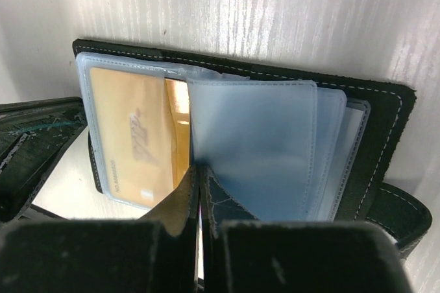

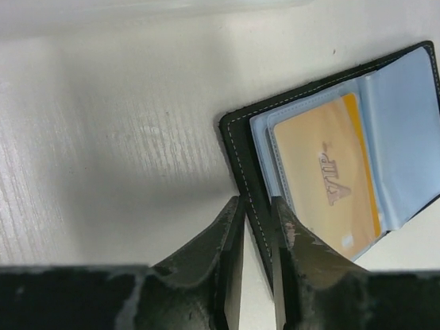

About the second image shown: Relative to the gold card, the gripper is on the left.
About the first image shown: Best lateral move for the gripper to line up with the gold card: left.
